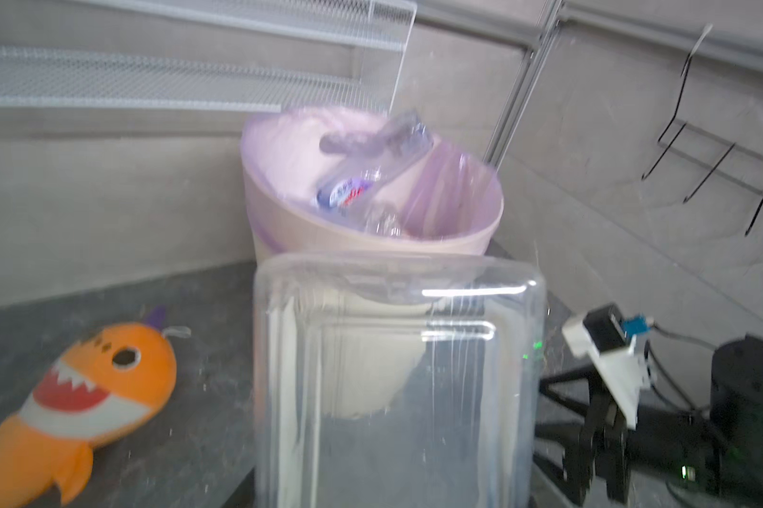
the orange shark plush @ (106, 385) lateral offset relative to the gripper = left 280 millimetres
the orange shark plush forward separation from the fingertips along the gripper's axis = 175 millimetres
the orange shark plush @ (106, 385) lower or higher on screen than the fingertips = higher
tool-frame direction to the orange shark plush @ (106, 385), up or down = down
